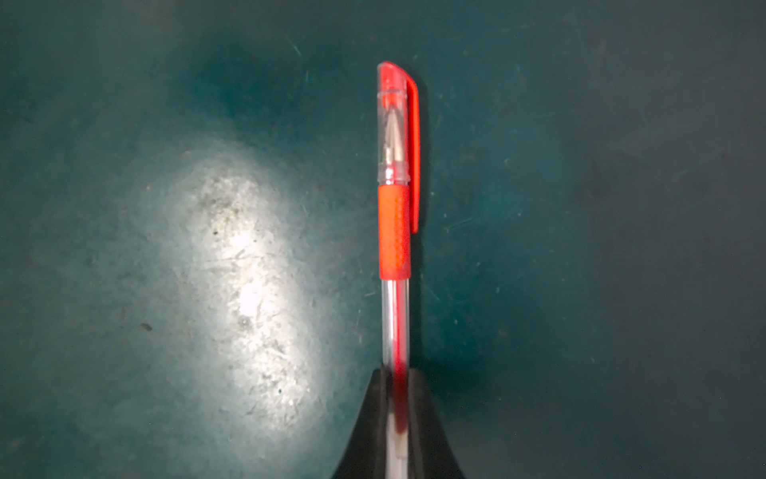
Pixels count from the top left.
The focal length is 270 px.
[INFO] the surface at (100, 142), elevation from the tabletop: 0cm
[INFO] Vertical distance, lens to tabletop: 10cm
